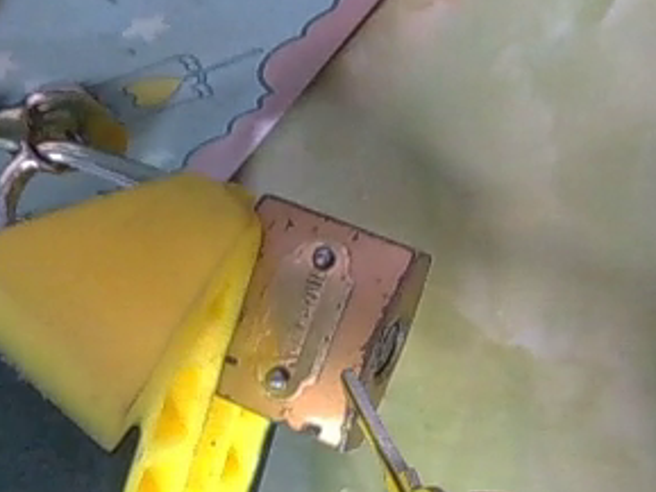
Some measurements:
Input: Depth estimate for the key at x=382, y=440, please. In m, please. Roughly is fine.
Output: 0.11
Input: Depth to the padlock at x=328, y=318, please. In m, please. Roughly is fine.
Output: 0.12
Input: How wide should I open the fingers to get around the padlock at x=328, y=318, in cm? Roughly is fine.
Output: 2
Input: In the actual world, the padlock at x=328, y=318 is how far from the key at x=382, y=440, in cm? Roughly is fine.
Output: 2
